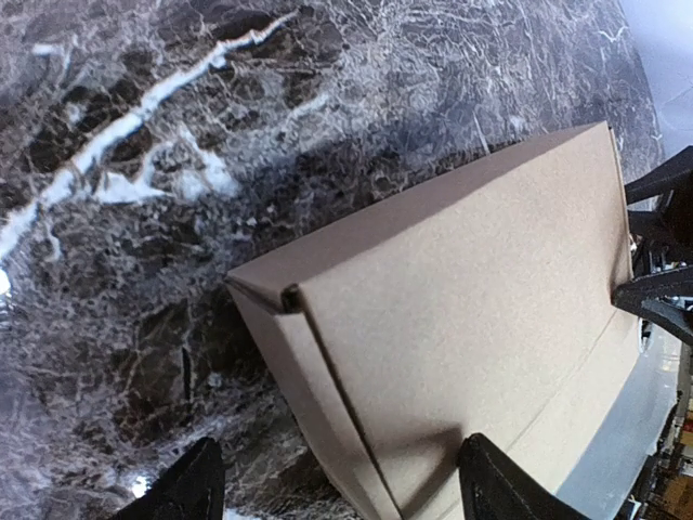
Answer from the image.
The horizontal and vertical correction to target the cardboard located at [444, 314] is 23 millimetres right and 41 millimetres up.
